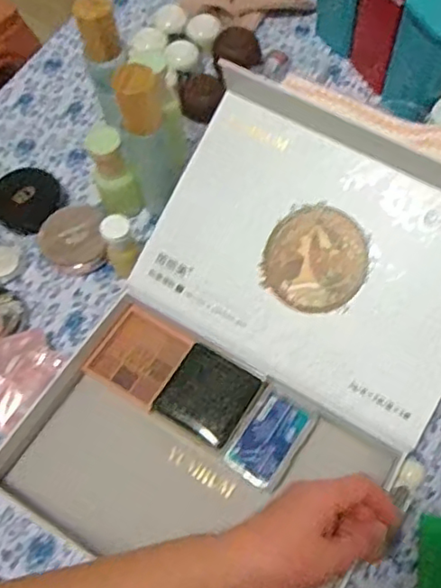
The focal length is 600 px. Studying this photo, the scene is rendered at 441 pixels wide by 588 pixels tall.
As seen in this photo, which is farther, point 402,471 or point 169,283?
point 169,283

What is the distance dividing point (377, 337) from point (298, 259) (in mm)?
93

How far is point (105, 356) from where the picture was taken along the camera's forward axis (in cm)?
54.3

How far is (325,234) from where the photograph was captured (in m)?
0.50

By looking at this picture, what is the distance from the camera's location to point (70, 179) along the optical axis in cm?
65.4

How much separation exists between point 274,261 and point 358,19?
13.46 inches

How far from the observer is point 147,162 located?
0.59m

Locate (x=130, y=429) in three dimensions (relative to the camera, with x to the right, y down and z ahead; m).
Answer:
(-0.077, 0.116, 0.526)

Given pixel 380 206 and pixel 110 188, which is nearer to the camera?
pixel 380 206

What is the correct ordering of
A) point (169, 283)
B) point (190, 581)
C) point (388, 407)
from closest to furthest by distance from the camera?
point (190, 581) → point (388, 407) → point (169, 283)

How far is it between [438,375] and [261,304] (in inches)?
6.17

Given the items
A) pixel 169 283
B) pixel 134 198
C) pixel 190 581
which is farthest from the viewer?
pixel 134 198

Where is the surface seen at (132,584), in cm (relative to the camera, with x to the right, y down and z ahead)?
(-4.8, 16.0, 34.0)

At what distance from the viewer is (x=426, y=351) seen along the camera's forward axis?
1.540 ft

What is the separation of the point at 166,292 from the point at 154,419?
11.1 centimetres

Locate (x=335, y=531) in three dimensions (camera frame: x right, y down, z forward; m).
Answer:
(0.071, 0.146, 0.366)

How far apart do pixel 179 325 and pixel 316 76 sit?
37.2 cm

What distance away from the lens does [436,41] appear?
1.849ft

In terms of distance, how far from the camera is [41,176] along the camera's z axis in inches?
24.73

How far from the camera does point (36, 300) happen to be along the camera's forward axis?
0.59 metres

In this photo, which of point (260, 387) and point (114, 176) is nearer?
point (260, 387)

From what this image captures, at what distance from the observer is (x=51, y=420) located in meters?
0.53

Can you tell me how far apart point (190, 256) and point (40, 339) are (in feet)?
0.51
